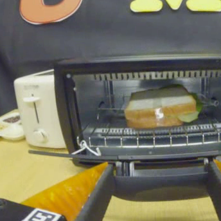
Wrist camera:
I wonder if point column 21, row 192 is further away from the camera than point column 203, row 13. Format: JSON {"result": false}
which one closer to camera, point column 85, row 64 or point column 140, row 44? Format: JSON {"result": "point column 85, row 64"}
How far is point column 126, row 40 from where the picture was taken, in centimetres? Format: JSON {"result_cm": 70}
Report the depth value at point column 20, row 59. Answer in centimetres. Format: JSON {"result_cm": 80}
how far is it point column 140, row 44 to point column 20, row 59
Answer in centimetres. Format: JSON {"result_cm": 49}
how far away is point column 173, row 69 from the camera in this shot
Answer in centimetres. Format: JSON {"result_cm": 23}
